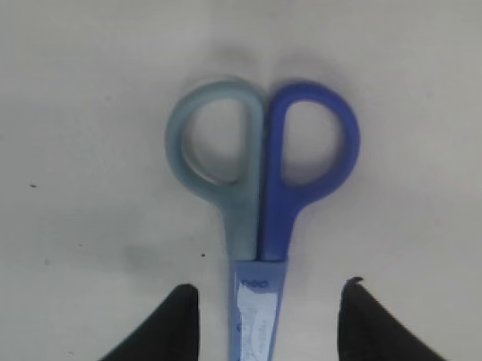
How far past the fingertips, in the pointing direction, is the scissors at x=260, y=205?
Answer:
Roughly 1.9 cm ahead of the tips.
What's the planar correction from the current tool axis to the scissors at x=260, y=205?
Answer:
Go 0.3 cm to the left and 2.5 cm up.
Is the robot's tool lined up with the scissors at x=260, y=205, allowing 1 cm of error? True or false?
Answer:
false
